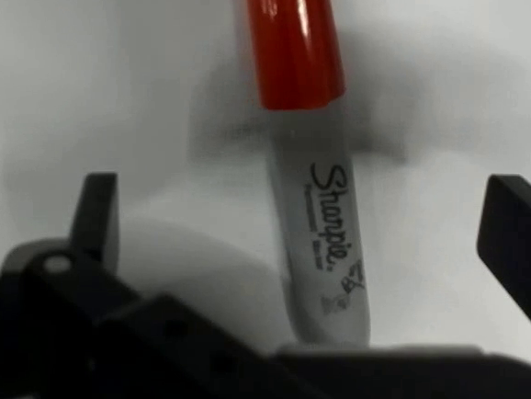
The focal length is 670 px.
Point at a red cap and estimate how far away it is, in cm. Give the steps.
Pixel: (289, 12)
Edge pixels: (249, 15), (328, 1)
Size in the image = √((328 - 249)² + (15 - 1)²) = 80 px
Actual size ≈ 2.0 cm
Distance from the camera = focal length · actual size / size in the image = 670 · 2.0 / 80 = 16.8 cm
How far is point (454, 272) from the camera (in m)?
0.215
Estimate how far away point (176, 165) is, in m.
0.199
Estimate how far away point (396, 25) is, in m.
0.189
